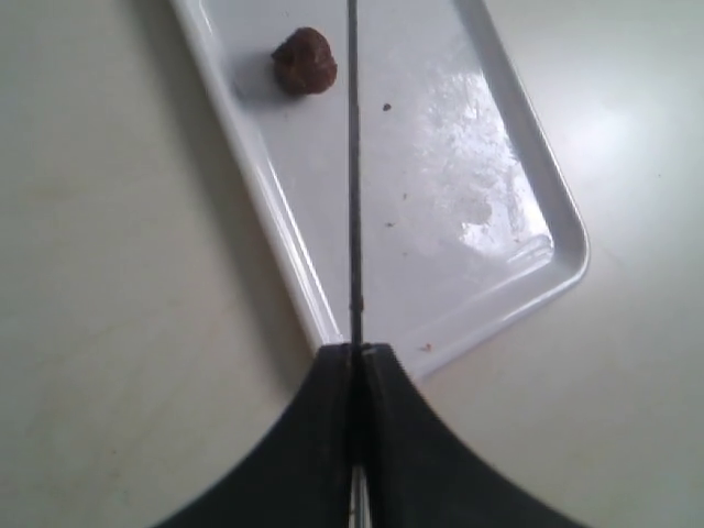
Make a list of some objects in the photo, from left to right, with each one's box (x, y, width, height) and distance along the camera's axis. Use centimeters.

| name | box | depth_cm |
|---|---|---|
| white tray | [174, 0, 414, 378] | 29.0 |
| brown food chunk | [272, 28, 66, 68] | 23.5 |

